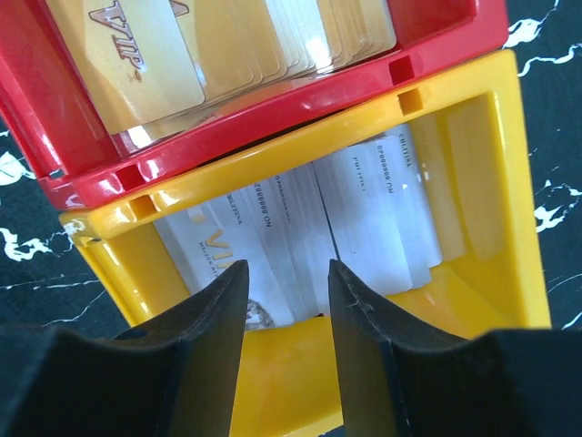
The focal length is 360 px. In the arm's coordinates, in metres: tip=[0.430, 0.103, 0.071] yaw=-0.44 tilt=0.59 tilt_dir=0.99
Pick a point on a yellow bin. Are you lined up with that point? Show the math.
Yellow bin: at (464, 114)
Spot straight below the gripper: (282, 242)
Gap right in the picture: about 0.063 m
Gap up in the picture: about 0.063 m
Picture right, in the arm's axes = (cos(yaw), sin(yaw)) = (cos(-0.44), sin(-0.44)) = (0.905, -0.426)
Picture up, in the arm's axes = (-sin(yaw), cos(yaw)) = (0.426, 0.905)
Move = gap right * picture right + gap up * picture up = 0.063 * (0.905, -0.426) + 0.063 * (0.426, 0.905) = (0.084, 0.030) m
New position = tip + move = (0.430, 0.103) + (0.084, 0.030) = (0.514, 0.133) m
Length of the move = sqrt(0.084^2 + 0.030^2) = 0.089 m
Lined up (within 0.02 m)? 0.089 >= 0.02, so no
